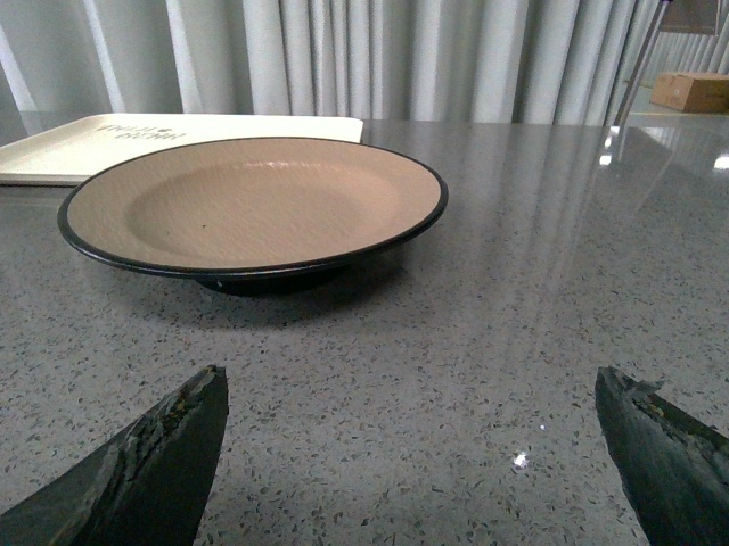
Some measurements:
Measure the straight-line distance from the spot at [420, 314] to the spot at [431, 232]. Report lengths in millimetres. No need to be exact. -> 109 mm
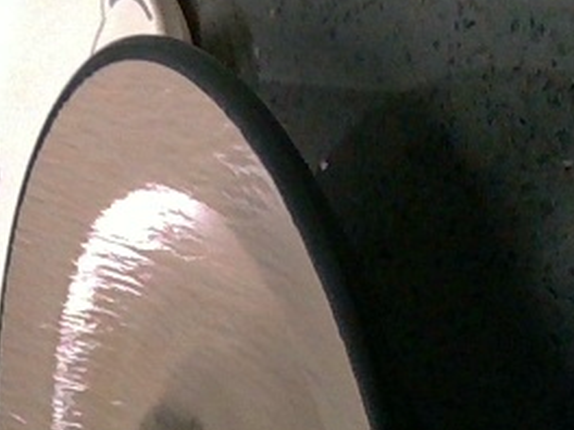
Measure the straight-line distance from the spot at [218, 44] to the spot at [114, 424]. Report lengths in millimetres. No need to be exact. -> 115 mm
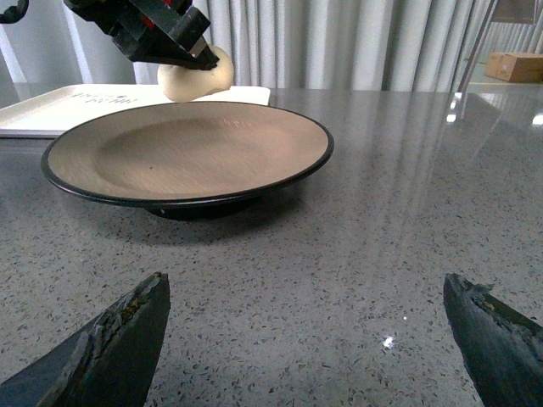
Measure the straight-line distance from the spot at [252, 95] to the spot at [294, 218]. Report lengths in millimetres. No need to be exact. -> 406 mm
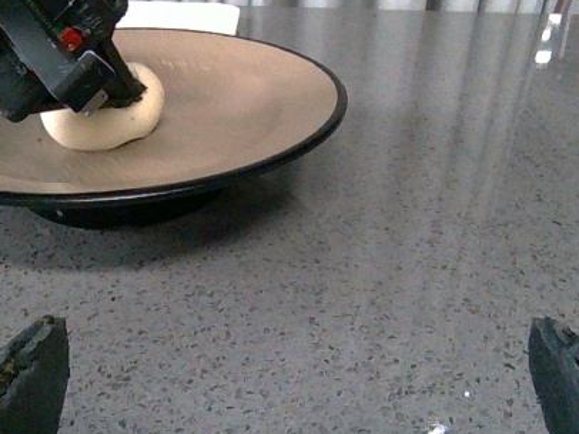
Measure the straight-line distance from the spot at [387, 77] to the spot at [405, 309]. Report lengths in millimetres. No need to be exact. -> 292 mm
